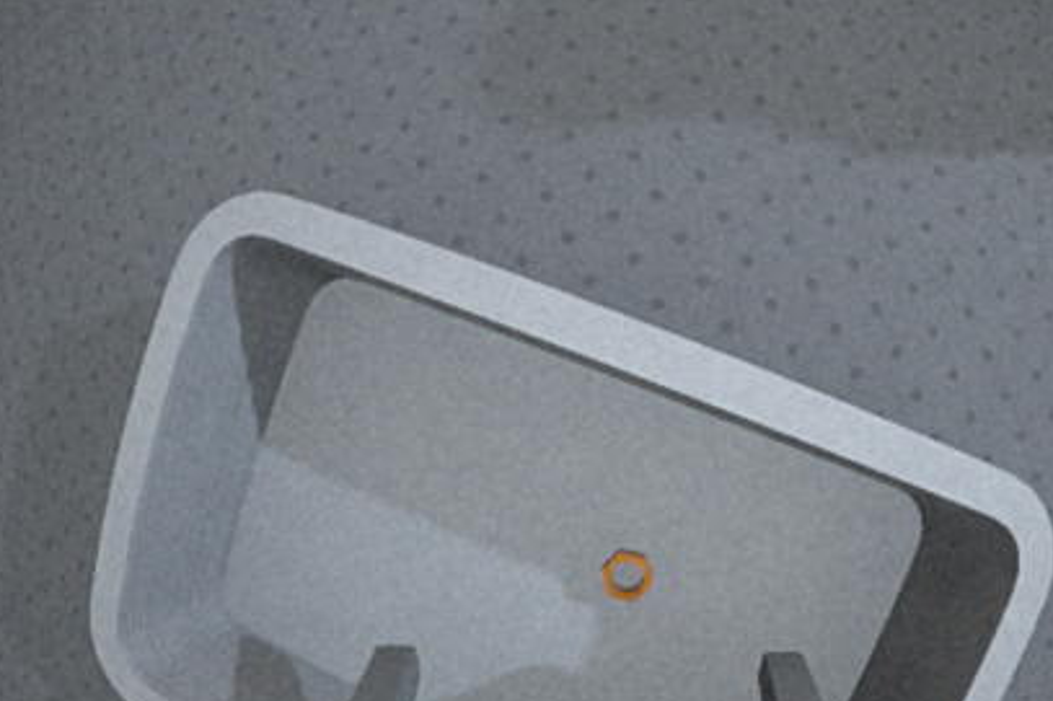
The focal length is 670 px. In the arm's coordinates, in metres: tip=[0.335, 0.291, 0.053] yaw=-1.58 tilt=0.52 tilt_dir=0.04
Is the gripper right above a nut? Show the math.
Nut: pixel (627, 591)
Spot straight below the gripper: (595, 623)
Error right in the image ~ 0.007 m
Error up in the image ~ 0.008 m
Image right, in the arm's axes = (cos(yaw), sin(yaw)) = (cos(-1.58), sin(-1.58)) = (-0.009, -1.000)
Image up, in the arm's axes = (-sin(yaw), cos(yaw)) = (1.000, -0.009)
Move = error right * image right + error up * image up = 0.007 * (-0.009, -1.000) + 0.008 * (1.000, -0.009) = (0.008, -0.007) m
Target = tip + move = (0.335, 0.291) + (0.008, -0.007) = (0.343, 0.284) m
Distance to move = sqrt(0.008**2 + (-0.007)**2) = 0.011 m
Lined up (within 0.02 m)? 0.011 < 0.02, so yes
